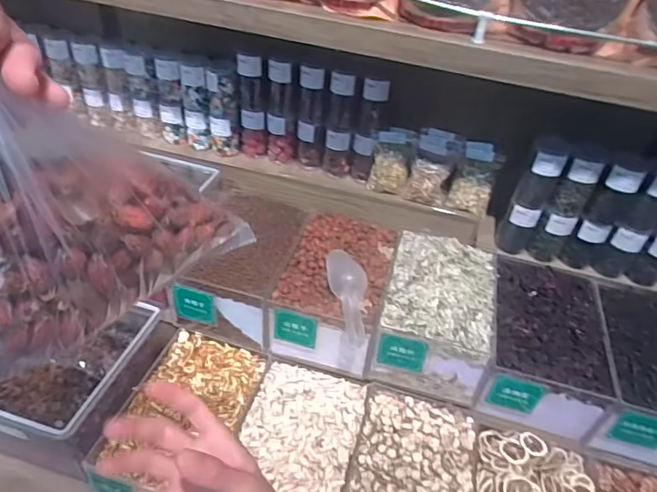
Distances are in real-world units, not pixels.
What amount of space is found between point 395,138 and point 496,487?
0.664 meters

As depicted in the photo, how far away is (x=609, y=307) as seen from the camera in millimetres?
909

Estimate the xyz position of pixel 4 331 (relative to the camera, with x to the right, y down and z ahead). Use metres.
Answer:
(-0.158, 0.042, 0.233)

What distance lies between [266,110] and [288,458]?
0.716 meters

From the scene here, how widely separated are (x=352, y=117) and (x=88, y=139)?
0.803 metres

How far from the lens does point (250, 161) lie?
3.688ft

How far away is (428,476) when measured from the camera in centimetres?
73.3

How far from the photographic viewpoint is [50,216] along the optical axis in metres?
0.237

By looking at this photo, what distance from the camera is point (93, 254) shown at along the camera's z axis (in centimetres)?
25.3

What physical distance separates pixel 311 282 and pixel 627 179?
1.936ft

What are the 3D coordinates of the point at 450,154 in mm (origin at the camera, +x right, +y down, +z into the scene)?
(251, -188, 987)

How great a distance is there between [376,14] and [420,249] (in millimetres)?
422

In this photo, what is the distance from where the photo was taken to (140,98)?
43.33 inches

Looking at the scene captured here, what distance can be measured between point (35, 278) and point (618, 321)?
3.069ft

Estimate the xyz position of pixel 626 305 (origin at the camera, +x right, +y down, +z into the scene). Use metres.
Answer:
(0.559, 0.111, 0.897)

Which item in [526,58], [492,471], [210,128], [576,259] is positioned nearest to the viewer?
[526,58]

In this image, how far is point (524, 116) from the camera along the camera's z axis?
0.957 m

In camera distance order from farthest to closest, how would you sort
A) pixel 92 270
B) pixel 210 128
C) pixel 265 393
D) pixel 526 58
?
1. pixel 210 128
2. pixel 265 393
3. pixel 526 58
4. pixel 92 270

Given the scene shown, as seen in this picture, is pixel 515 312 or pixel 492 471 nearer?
pixel 492 471

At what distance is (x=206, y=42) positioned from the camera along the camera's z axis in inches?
41.72

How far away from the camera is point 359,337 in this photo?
76.9cm

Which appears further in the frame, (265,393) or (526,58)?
(265,393)

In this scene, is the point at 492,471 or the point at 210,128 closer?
the point at 492,471
